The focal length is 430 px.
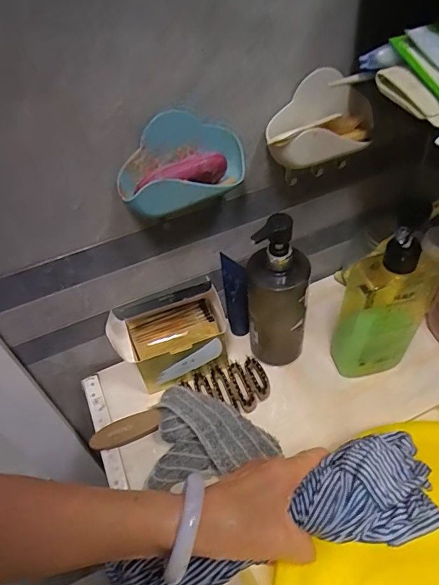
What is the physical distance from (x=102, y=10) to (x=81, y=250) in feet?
0.746

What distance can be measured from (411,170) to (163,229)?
32.5cm

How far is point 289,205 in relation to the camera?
0.500 m

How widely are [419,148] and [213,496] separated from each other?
1.490 ft

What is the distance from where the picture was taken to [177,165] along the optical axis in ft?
1.279

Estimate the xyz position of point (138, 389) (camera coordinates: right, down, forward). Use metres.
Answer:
(-0.101, 0.121, 0.533)

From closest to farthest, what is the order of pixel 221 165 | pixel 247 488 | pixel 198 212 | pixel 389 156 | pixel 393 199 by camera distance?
pixel 247 488
pixel 221 165
pixel 198 212
pixel 389 156
pixel 393 199

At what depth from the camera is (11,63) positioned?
252 millimetres

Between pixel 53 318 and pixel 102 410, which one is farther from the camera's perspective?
pixel 102 410

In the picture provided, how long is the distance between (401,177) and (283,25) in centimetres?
25.9

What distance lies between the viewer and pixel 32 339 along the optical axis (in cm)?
48.4

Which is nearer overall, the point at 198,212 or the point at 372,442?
the point at 372,442

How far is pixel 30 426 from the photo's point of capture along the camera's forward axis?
0.532 metres

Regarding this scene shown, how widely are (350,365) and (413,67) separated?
0.309 m

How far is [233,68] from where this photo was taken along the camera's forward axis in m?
0.371

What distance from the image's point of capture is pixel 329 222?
559mm

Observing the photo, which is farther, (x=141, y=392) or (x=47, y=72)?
(x=141, y=392)

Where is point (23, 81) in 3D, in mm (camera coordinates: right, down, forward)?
(-132, -142, 288)

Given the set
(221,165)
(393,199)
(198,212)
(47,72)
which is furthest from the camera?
(393,199)

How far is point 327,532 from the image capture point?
1.036 feet

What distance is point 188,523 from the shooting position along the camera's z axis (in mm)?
288

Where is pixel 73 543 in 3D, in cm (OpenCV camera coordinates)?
(-9.6, 16.5, 28.1)

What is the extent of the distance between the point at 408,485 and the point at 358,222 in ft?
1.168
